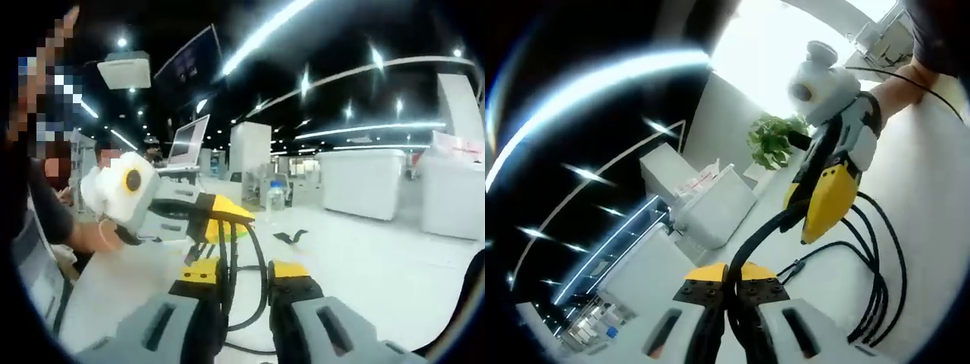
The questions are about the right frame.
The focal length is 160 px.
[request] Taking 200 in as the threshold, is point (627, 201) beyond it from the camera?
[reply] No
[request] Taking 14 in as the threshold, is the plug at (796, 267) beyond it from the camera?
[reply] No
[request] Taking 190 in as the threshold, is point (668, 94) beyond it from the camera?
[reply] No
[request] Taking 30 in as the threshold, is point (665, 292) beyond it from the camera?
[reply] No
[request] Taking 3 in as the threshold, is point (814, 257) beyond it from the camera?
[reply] Yes
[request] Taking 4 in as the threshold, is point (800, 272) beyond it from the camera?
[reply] Yes
